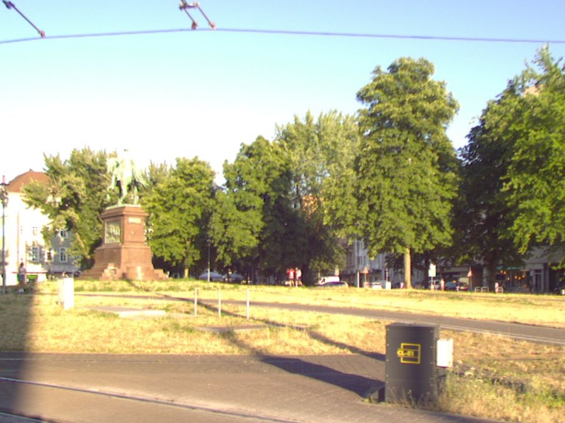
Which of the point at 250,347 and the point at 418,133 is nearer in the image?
the point at 250,347

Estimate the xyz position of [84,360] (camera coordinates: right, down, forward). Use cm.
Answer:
(-369, 269, 1187)

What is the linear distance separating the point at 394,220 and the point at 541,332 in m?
28.5

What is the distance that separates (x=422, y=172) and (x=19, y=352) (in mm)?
35637

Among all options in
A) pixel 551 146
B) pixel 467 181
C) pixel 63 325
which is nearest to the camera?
pixel 63 325

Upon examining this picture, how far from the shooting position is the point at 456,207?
52.6 meters

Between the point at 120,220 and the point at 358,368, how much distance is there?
140ft

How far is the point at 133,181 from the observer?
169 ft

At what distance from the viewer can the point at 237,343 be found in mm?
13786

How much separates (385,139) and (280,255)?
23.7 metres

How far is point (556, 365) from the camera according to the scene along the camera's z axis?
1092 centimetres

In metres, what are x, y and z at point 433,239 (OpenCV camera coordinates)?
(10.64, 1.94, 46.37)

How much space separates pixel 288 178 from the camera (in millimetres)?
66645

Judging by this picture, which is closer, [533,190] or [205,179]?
[533,190]

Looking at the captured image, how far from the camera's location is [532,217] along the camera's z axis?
1560 inches

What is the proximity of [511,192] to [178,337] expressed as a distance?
114 feet

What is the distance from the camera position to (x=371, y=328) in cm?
1722

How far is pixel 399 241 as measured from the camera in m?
46.7

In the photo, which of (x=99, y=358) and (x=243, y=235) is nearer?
(x=99, y=358)

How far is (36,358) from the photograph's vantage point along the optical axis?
12034 mm

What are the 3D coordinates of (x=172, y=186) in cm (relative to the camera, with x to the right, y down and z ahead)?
(-1200, -263, 7176)

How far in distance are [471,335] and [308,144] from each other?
198ft

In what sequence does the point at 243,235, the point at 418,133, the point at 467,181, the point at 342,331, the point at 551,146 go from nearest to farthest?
the point at 342,331
the point at 551,146
the point at 418,133
the point at 467,181
the point at 243,235
